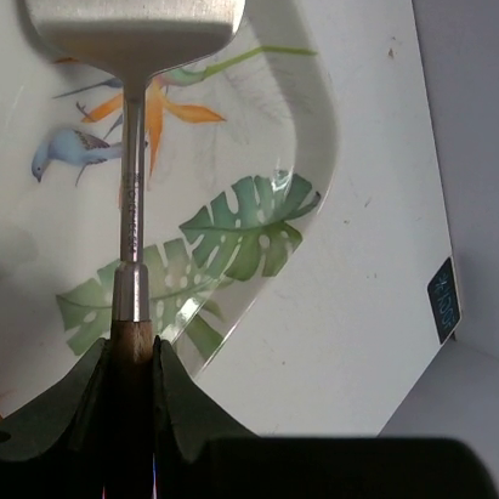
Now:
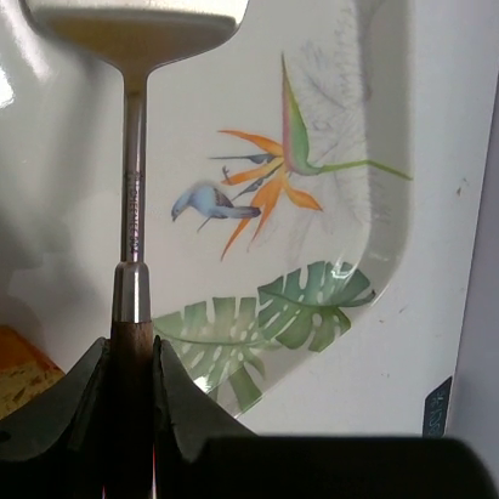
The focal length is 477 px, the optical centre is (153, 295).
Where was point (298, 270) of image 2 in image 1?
[221, 194]
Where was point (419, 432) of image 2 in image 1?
[432, 325]
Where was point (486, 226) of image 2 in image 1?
[436, 84]
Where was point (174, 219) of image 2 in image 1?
[39, 179]
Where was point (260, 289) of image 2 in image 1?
[183, 227]
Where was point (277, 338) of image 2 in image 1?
[226, 273]
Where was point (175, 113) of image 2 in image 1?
out of view
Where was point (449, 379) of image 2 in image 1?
[448, 260]
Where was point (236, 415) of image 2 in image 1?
[201, 368]
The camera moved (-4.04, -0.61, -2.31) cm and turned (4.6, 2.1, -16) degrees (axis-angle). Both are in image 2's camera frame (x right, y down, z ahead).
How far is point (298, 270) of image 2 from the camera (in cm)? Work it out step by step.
In image 1: (221, 194)
Lens distortion: small
With the camera's turn undone = (221, 194) rotated by (-4.6, -2.1, 16) degrees = (222, 253)
Shift in x = 222 - 298 = -76 px
Pixels from centre = 222 - 153 = 69 px
Depth = (focal length · move right - pixels from centre · move ahead) / shift = (477 · (-4.04) - 69 · (-2.31)) / (-76) = (-1927.08 - (-159.39)) / (-76) = -1767.69 / (-76) = 23.3 cm
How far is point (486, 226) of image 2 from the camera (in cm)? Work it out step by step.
In image 1: (436, 84)
Lens distortion: small
With the camera's turn undone = (436, 84) rotated by (-4.6, -2.1, 16) degrees = (446, 211)
Shift in x = 446 - 486 = -40 px
Pixels from centre = 446 - 153 = 293 px
Depth = (focal length · move right - pixels from centre · move ahead) / shift = (477 · (-4.04) - 293 · (-2.31)) / (-40) = (-1927.08 - (-676.83)) / (-40) = -1250.25 / (-40) = 31.3 cm
